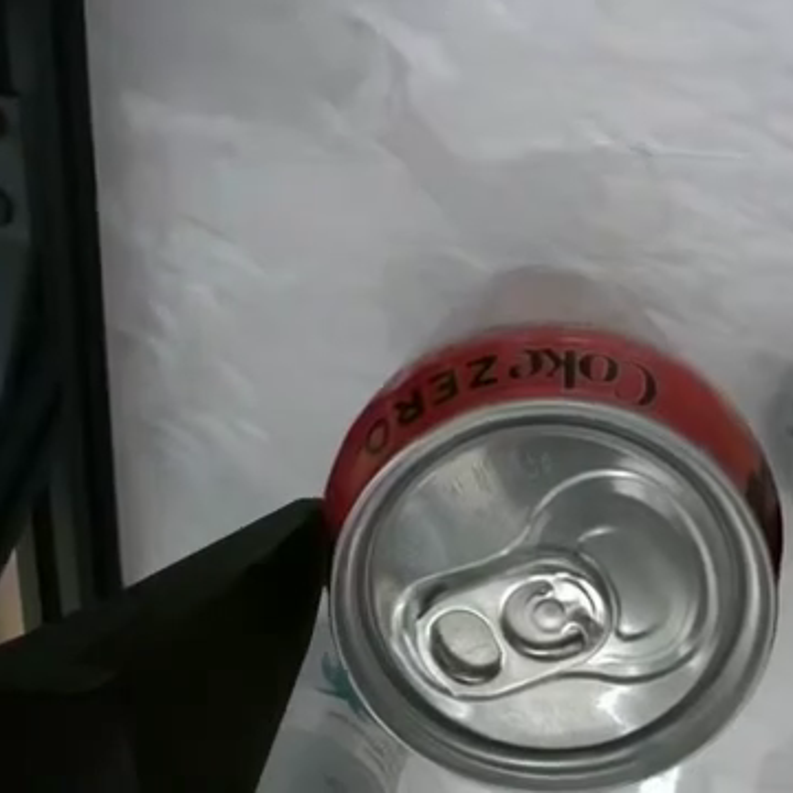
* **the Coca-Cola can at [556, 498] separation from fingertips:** 0.02 m
